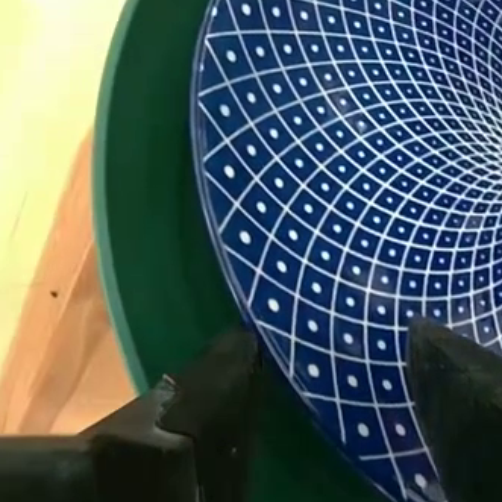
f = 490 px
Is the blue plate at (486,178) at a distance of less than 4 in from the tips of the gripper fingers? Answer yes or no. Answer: Yes
